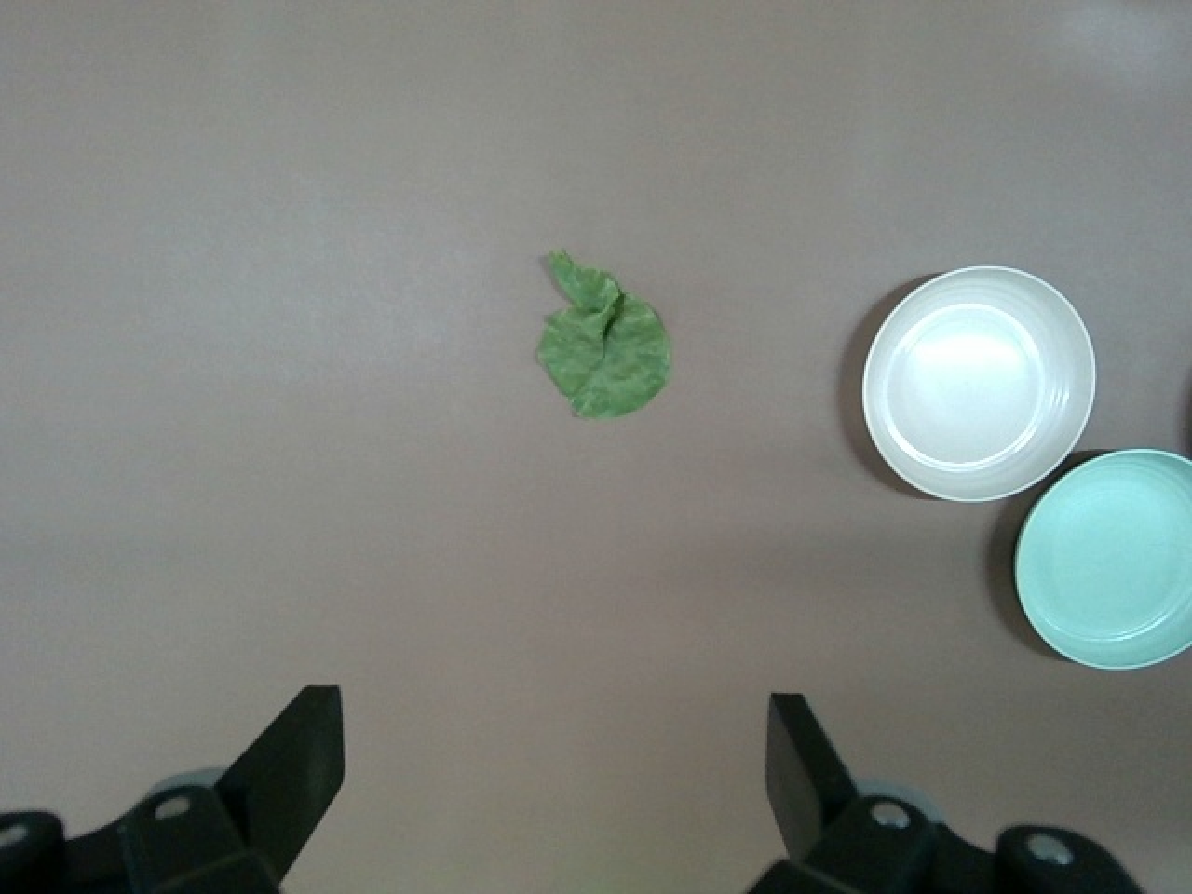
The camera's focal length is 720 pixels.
hey, in this photo is the leaf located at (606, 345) on the left or right side of the mint-green plate located at (1103, 563)?
Answer:
left
Compared with 6.3 cm, is the leaf narrower? Answer yes or no.
Answer:
no
In the image, is the mint-green plate located at (1103, 563) up or down from the leaf?
Answer:
down
